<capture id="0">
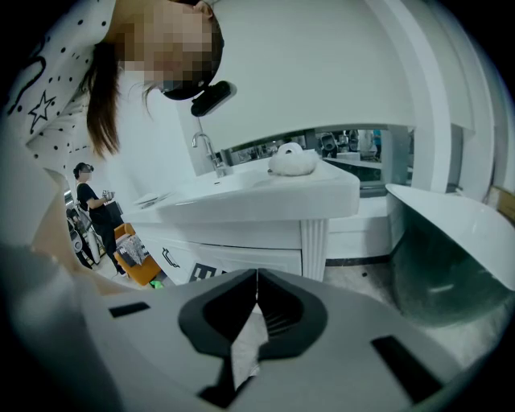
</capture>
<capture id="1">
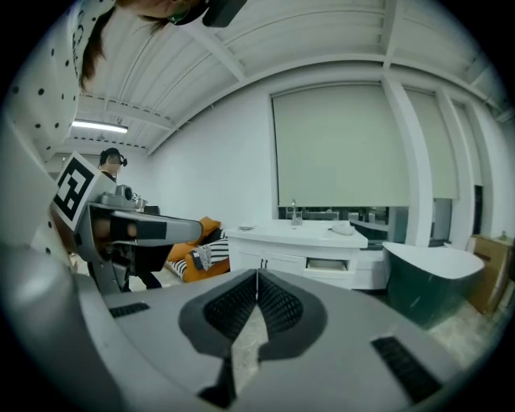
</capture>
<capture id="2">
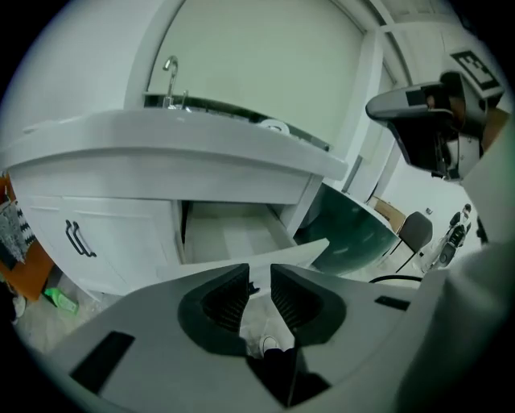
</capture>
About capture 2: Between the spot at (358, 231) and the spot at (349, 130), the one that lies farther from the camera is the spot at (349, 130).
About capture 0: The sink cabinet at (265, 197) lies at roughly 15.3cm from the camera.
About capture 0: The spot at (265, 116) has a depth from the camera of 62.4cm.
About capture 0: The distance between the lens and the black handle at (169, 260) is 51.8cm.
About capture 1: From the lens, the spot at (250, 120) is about 117.6cm away.
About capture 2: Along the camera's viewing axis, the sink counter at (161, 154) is 14.6cm out.
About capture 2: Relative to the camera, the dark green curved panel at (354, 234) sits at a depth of 52.4cm.
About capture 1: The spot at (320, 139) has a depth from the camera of 102.9cm.
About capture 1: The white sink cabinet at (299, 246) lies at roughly 66.3cm from the camera.
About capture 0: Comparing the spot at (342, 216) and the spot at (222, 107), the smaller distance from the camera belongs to the spot at (342, 216).
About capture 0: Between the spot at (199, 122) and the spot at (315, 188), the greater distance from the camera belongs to the spot at (199, 122).
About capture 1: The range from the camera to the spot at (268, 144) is 112.8cm.
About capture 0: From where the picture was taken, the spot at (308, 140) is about 65.3cm away.
